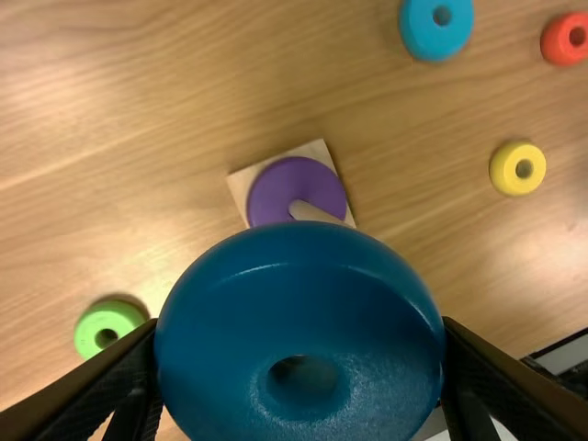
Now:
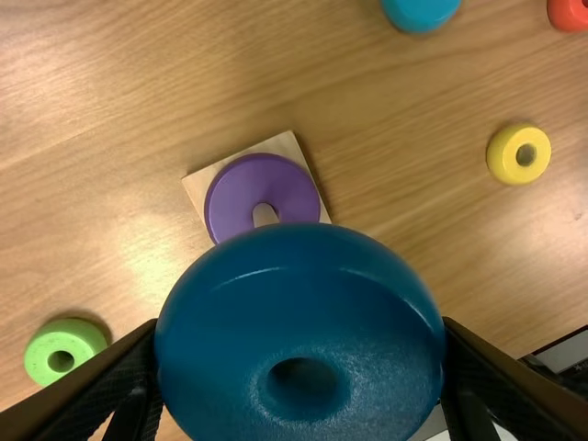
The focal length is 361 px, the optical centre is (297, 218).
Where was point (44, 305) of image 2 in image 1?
[93, 288]
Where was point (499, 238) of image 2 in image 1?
[500, 244]
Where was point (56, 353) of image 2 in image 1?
[102, 330]
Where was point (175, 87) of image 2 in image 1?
[224, 99]
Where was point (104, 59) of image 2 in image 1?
[165, 72]
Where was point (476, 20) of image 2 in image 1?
[480, 53]
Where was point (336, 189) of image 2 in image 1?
[358, 193]
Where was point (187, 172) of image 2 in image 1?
[231, 171]
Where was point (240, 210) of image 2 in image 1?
[278, 205]
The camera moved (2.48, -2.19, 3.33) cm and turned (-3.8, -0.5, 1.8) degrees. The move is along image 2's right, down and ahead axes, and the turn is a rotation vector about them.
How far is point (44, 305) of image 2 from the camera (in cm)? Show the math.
Same point in image 1: (93, 288)
Lens distortion: small
With the camera's turn undone = (93, 288) rotated by (3.8, 0.5, -1.8) degrees = (101, 269)
Parallax in x = 101 − 44 = 57 px
Pixels from centre = 101 − 297 = -196 px
Depth = (focal length × move right − pixels from centre × move ahead) ÷ parallax = (361 × 2.48 − (-196) × 3.33) ÷ 57 = (895.28 − (-652.68)) ÷ 57 = 1547.96 ÷ 57 = 27.2 cm
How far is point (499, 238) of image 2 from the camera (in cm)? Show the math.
Same point in image 1: (500, 244)
Lens distortion: small
With the camera's turn undone = (500, 244) rotated by (3.8, 0.5, -1.8) degrees = (504, 214)
Parallax in y = 214 − 238 = -24 px
Pixels from centre = 214 − 218 = -4 px
Depth = (focal length × move down − pixels from centre × move ahead) ÷ parallax = (361 × (-2.19) − (-4) × 3.33) ÷ (-24) = (-790.59 − (-13.32)) ÷ (-24) = -777.27 ÷ (-24) = 32.4 cm
